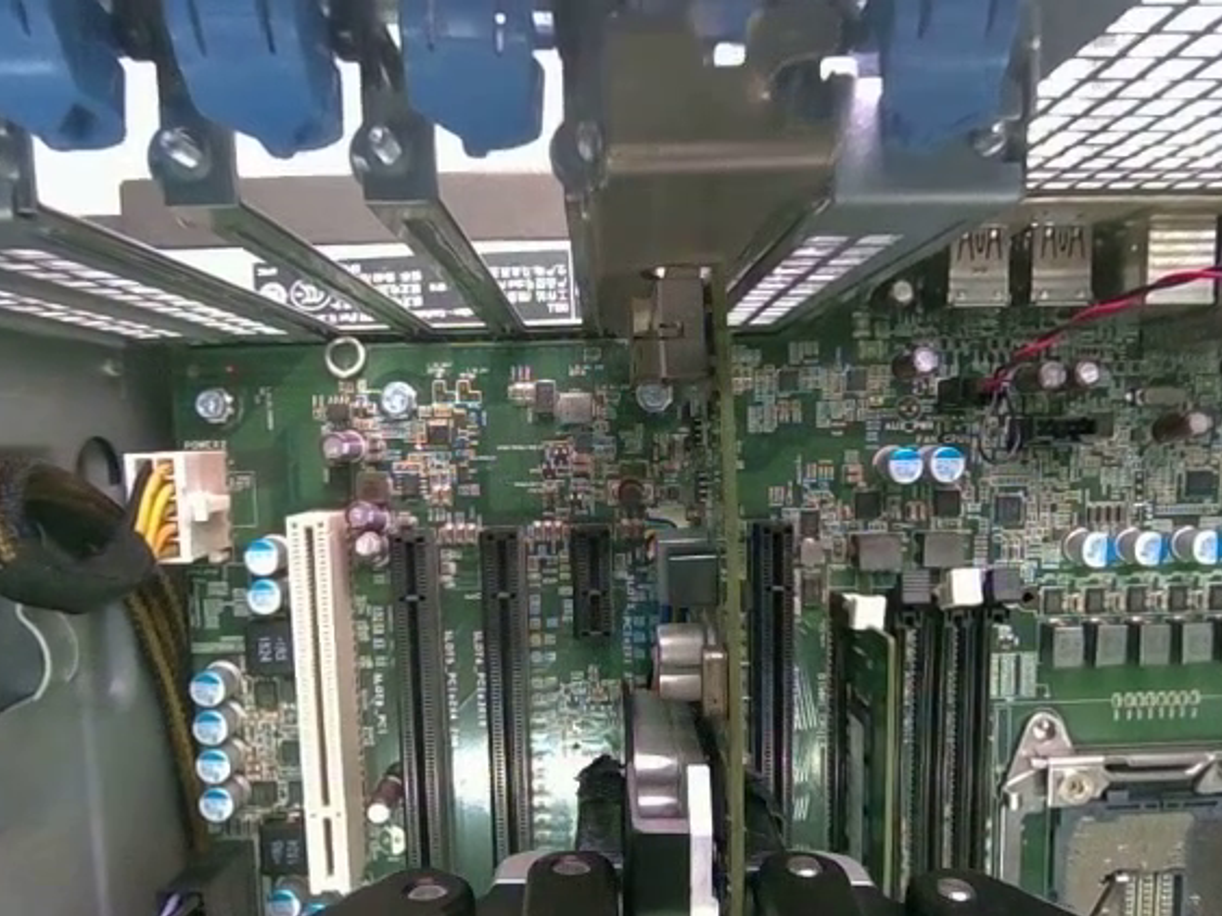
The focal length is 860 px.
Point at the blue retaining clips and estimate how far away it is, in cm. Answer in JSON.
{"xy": [472, 66], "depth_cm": 7.4}
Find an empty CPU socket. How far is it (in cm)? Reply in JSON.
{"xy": [1149, 815], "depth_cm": 20.7}
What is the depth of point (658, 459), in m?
0.197
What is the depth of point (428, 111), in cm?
7.8
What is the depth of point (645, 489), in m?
0.198
